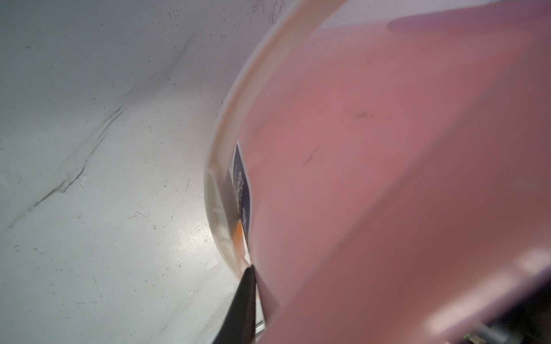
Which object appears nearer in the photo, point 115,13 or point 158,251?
point 115,13

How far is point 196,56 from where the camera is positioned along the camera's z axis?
207 millimetres

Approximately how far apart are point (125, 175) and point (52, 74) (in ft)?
0.326

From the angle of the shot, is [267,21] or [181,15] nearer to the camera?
[181,15]

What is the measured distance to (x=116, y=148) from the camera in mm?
197

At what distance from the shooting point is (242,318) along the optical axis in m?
0.065

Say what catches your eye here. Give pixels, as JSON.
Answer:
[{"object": "cream handle", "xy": [226, 143]}]

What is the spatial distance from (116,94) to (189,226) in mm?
152

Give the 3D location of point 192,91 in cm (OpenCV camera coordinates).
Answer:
(-8.7, -8.1, 21.2)

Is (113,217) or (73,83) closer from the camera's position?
(73,83)

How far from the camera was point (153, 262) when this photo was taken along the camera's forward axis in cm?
23.0

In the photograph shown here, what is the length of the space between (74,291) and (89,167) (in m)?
0.129

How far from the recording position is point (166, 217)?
0.226 m

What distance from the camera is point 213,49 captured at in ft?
0.694

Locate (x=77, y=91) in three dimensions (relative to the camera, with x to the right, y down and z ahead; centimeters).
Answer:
(-18.1, -6.8, 17.9)

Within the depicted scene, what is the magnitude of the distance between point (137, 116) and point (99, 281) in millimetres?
177

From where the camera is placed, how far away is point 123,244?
8.48 inches

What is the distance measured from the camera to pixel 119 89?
18.9 cm
